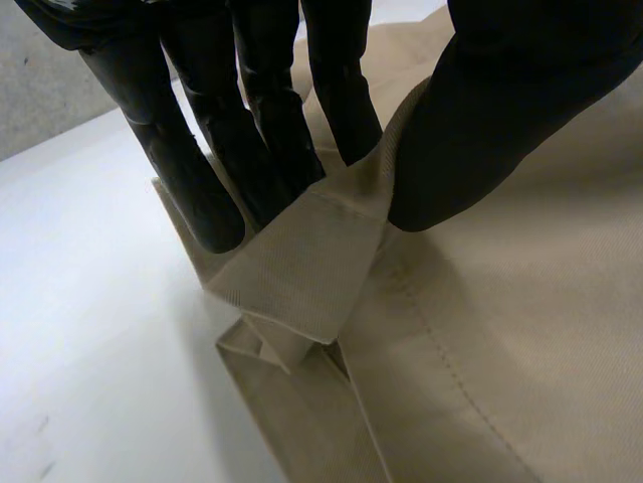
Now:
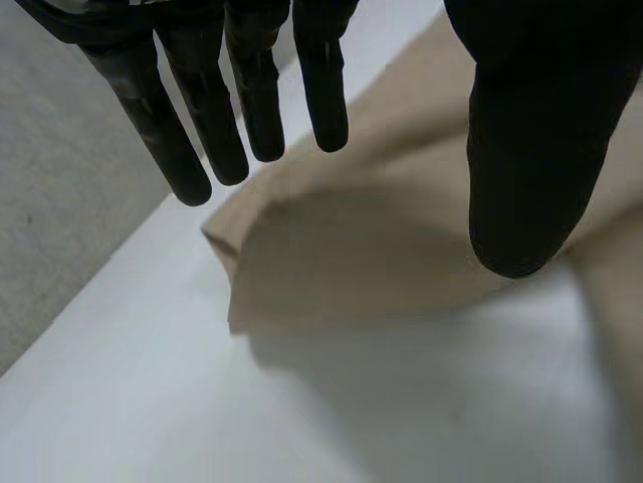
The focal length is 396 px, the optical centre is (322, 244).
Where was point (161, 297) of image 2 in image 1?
[105, 157]
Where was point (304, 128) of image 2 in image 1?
hidden
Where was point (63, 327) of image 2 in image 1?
[23, 159]
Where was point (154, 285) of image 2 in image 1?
[105, 148]
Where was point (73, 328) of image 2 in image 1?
[30, 161]
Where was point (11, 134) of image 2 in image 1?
out of view
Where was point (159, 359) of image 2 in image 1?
[80, 193]
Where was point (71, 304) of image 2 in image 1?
[38, 146]
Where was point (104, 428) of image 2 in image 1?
[21, 222]
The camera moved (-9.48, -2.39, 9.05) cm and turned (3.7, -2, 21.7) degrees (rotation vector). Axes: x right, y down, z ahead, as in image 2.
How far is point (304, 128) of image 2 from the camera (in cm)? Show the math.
Match in image 1: hidden, so can't triangulate
Estimated depth ≈ 41.7 cm
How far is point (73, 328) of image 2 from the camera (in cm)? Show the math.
Match in image 1: (30, 161)
Lens distortion: small
With the camera's turn undone = (30, 161) rotated by (-3.7, 2, -21.7) degrees = (46, 296)
Shift in y = 296 - 328 = -32 px
Pixels from centre = 296 - 244 = 52 px
Depth = (focal length · move down - pixels from centre · move ahead) / shift = (396 · (-2.39) - 52 · 9.05) / (-32) = (-946.44 - 470.6) / (-32) = -1417.04 / (-32) = 44.3 cm
